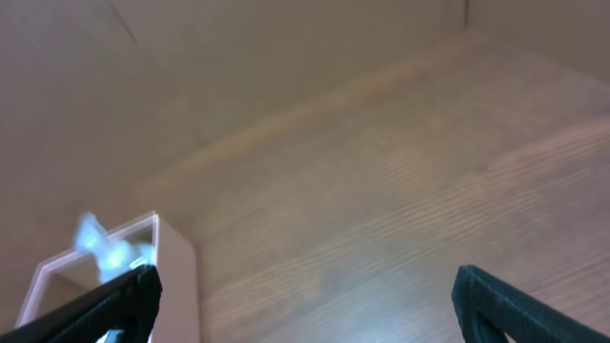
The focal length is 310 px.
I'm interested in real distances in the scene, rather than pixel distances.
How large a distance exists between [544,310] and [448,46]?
74.9 cm

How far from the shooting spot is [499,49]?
625 millimetres

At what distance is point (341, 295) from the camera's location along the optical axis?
0.391 metres

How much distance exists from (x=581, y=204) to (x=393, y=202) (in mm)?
224

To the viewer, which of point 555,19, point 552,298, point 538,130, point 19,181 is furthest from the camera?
point 19,181

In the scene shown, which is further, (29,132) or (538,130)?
(29,132)

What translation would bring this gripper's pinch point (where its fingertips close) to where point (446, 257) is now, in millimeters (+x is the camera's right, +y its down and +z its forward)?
(179, 74, 287)

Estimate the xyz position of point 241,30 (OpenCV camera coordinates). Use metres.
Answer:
(-0.114, -0.262, 0.579)

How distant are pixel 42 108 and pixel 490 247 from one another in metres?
0.760

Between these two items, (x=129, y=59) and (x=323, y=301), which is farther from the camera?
(x=129, y=59)

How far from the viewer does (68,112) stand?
1.905ft

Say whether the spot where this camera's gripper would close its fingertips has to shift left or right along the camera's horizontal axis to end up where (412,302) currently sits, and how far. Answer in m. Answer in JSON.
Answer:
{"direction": "right", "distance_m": 0.129}

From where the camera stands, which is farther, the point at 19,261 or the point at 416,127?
the point at 19,261

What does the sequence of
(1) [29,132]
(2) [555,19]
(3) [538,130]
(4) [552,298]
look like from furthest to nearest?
(1) [29,132] > (2) [555,19] > (3) [538,130] > (4) [552,298]

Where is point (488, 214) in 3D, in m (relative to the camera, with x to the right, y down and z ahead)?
(0.244, 0.058, 0.402)

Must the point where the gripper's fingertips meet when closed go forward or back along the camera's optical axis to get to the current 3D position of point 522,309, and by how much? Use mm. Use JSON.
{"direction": "back", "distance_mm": 29}

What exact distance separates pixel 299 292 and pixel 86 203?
58.8 cm

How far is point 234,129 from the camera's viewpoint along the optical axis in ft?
2.333

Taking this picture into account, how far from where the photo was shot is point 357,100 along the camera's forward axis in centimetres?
65.6

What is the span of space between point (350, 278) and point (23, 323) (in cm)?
41.5

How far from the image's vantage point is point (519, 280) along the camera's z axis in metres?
0.341

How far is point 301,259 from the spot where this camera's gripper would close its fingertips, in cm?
36.0

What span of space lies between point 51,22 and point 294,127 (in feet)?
1.454

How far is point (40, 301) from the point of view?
41.3 centimetres

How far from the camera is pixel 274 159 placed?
610mm

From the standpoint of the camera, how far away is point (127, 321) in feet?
0.266

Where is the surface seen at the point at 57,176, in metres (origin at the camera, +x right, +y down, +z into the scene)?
(-0.524, 0.014, 0.656)
